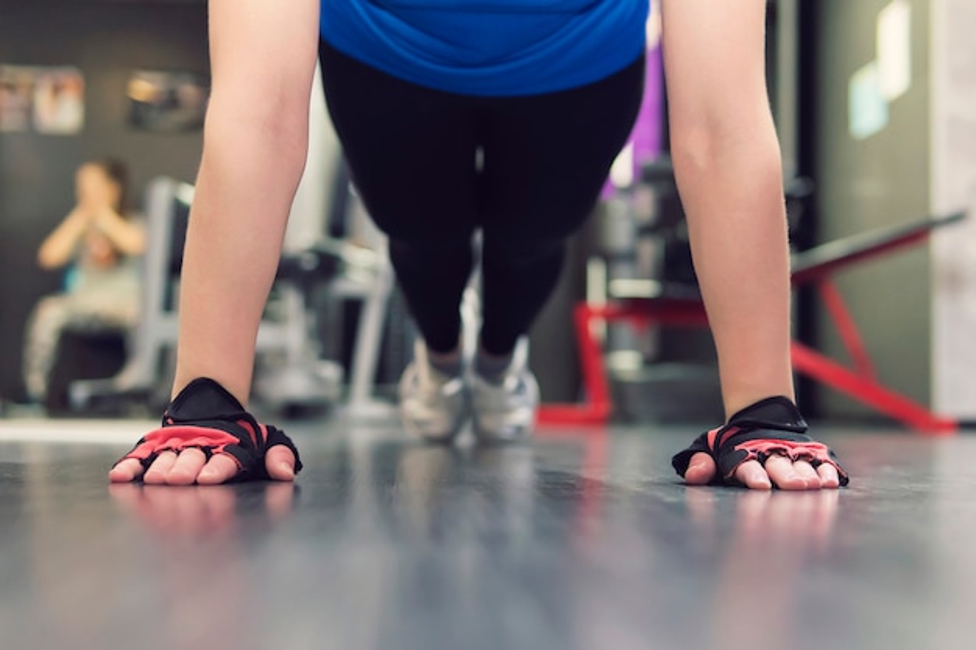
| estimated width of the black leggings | 0.3 meters |
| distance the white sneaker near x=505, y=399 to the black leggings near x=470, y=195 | 0.4 meters |
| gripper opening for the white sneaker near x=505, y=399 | 0.1 meters |
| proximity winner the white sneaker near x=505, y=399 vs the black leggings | The black leggings |
